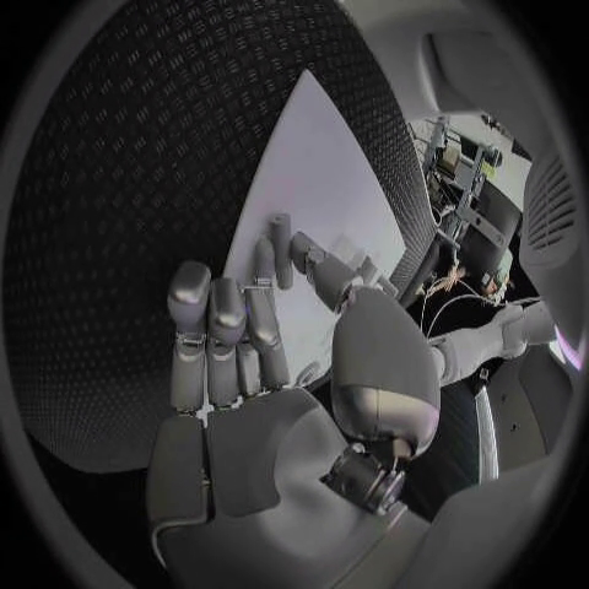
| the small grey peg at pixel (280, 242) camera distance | 4.7 inches |
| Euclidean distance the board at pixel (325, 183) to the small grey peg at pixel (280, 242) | 2.3 inches |
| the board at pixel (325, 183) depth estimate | 4.9 inches |
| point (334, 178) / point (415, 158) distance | 7.7 inches |
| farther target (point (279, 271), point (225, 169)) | point (279, 271) |
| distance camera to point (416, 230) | 13.1 inches |
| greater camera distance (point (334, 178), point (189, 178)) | point (334, 178) |
